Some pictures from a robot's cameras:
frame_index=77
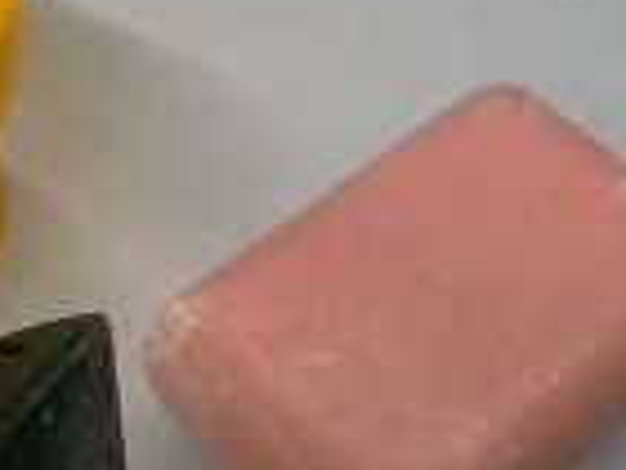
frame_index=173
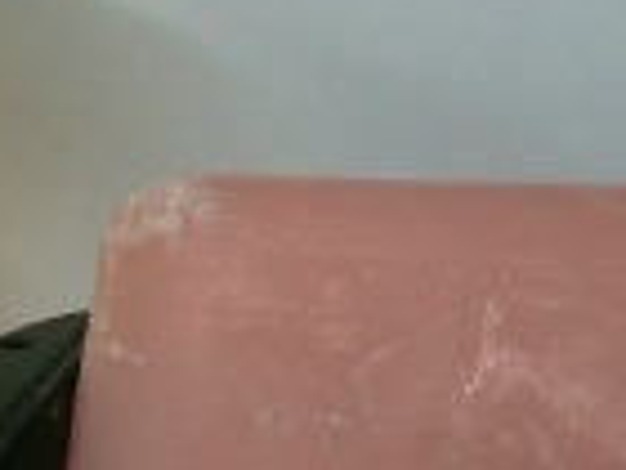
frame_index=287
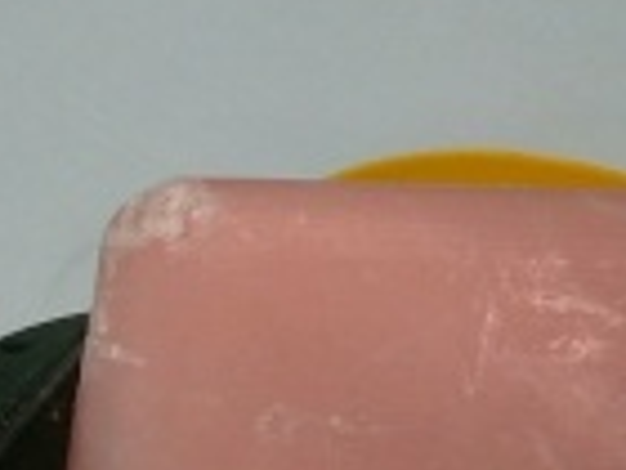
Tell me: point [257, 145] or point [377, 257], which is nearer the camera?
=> Point [377, 257]
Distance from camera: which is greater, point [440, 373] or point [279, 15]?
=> Point [279, 15]
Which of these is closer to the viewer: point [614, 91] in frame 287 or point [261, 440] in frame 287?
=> Point [261, 440] in frame 287
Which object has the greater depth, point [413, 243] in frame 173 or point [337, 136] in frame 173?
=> Point [337, 136] in frame 173
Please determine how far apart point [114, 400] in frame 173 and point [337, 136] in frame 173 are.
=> Around 6.6 cm
